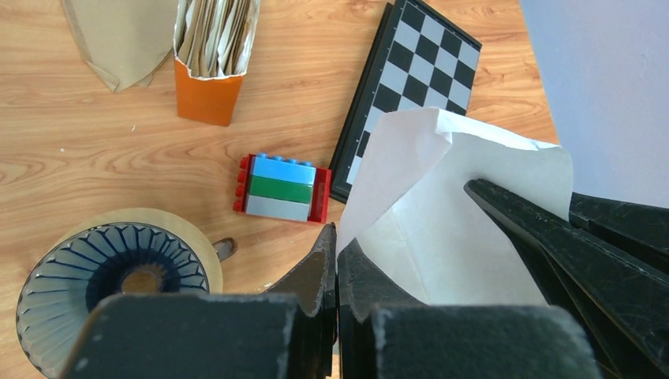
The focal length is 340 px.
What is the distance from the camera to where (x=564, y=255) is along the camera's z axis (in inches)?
3.99

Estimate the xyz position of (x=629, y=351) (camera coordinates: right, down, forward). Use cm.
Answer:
(8.5, 4.7, 9.9)

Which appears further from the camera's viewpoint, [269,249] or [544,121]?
[544,121]

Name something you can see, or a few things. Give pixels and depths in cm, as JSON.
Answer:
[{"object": "white filter", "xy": [442, 213], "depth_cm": 15.2}, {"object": "dripper", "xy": [110, 276], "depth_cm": 24.2}, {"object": "brick", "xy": [282, 188], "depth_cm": 35.2}, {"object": "table", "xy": [95, 157], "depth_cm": 33.5}]

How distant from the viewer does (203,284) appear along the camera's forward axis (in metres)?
0.219

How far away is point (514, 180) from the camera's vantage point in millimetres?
125

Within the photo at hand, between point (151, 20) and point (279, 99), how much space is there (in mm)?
160

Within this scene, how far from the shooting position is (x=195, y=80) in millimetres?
271

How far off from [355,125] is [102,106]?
0.888 ft

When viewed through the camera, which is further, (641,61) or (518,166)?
(641,61)

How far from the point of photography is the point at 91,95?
34.1 centimetres

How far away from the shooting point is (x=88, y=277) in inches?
8.63

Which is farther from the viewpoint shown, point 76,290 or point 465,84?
point 465,84

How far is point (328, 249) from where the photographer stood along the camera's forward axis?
11.3 cm

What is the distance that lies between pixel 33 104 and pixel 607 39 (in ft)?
2.670

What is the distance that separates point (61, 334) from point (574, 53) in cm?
81.1

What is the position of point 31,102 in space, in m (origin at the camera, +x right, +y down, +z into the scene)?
(-0.294, -0.086, 0.321)

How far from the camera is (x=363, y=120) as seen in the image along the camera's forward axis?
0.424m
